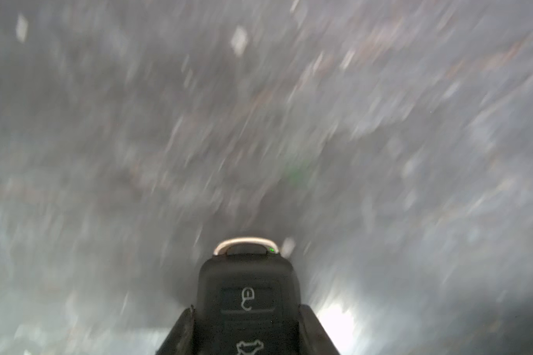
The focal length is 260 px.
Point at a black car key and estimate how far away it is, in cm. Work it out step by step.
Pixel: (248, 283)
Edges: (195, 329), (297, 329)
Size in pixels = 297 - 195 = 102 px
True size ~ 3.0 cm
Distance = focal length * true size / size in pixels = 260 * 3.0 / 102 = 7.6 cm
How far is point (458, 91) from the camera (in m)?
0.084
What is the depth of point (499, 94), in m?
0.084
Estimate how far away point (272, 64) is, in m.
0.085
